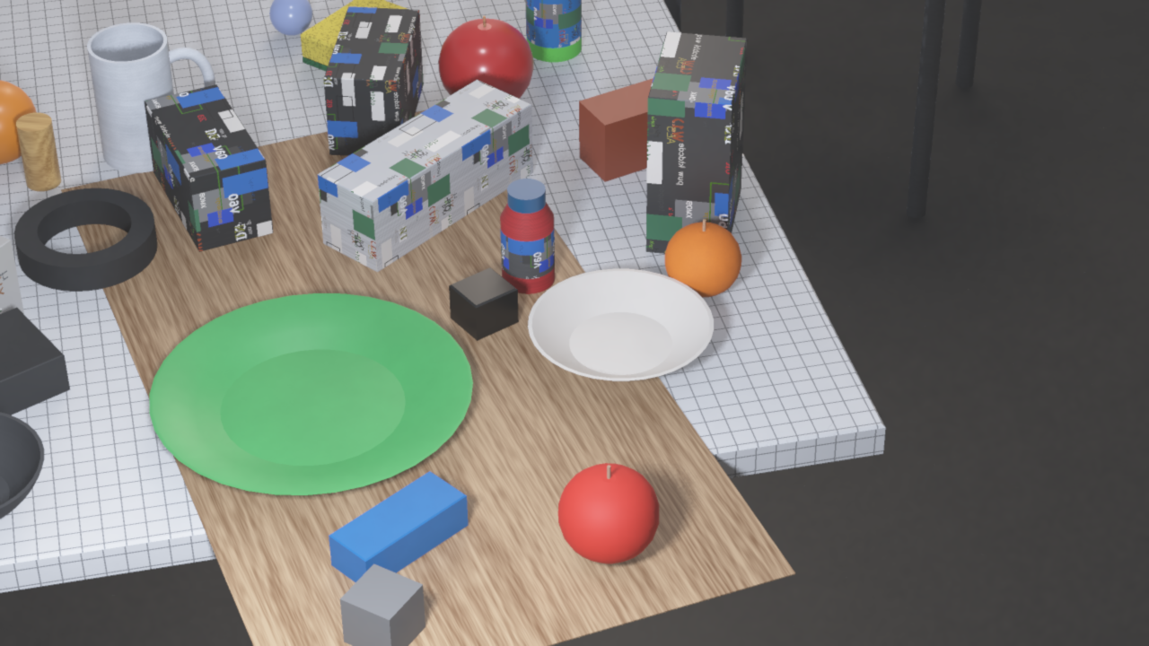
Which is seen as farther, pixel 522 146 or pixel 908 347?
pixel 908 347

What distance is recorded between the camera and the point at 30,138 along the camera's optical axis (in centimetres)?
203.7

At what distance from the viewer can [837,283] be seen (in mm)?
3461

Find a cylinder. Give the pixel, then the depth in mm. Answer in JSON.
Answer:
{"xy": [39, 152], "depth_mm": 2046}

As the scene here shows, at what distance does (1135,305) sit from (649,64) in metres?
1.402

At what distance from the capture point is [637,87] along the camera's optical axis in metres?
2.087

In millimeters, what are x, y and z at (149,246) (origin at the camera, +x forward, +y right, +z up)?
(1976, -344, 62)

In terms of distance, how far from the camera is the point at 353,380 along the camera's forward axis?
72.92 inches

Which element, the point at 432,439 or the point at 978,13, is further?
the point at 978,13

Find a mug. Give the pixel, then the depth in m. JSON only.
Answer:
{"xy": [132, 82], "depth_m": 2.036}

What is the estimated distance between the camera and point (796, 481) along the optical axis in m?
3.120

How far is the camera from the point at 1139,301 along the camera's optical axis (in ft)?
11.219

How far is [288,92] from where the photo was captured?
7.194ft

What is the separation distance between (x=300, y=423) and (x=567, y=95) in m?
0.505

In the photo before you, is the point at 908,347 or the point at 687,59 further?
the point at 908,347

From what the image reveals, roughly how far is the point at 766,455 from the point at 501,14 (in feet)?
2.185

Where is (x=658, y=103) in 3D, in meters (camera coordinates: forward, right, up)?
(1.903, 0.065, 0.171)

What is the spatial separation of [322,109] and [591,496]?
2.110ft

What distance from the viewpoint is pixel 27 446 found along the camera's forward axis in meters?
1.762
